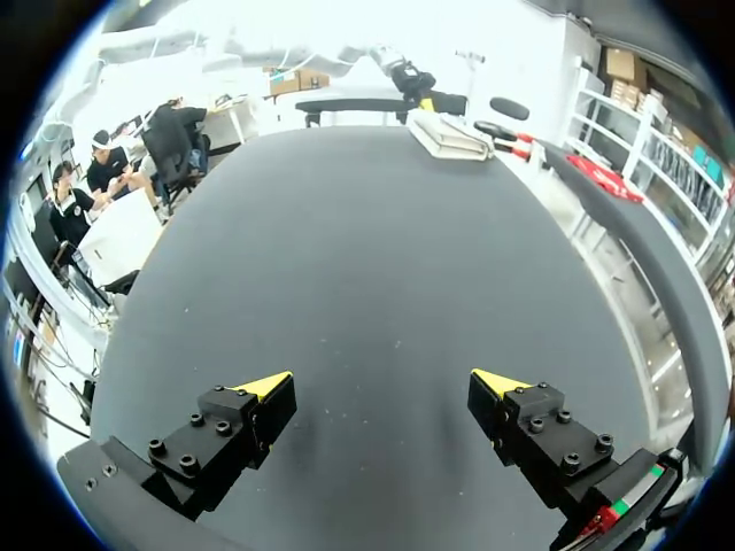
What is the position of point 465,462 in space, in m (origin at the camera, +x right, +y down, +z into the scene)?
(0.062, 0.131, 0.137)

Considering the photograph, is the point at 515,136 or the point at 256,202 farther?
the point at 515,136

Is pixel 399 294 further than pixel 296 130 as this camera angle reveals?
No

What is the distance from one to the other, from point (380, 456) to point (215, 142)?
12.323 feet

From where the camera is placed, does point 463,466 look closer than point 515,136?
Yes

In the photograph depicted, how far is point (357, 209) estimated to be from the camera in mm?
315

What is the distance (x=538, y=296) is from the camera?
9.40 inches

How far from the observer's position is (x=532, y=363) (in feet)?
0.618

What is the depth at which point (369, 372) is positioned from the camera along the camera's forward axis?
0.595 feet

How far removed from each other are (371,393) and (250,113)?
3.192m

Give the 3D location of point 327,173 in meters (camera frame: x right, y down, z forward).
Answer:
(-0.092, -0.192, 0.383)

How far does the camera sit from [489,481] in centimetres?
12.5

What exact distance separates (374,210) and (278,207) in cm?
14.0

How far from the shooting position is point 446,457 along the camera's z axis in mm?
140

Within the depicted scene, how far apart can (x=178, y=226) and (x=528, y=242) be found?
21.56 inches

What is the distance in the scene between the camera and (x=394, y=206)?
32.6 centimetres

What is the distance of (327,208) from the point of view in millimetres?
315

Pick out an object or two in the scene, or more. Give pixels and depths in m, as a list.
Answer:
- handbag (451, 131): 0.460 m
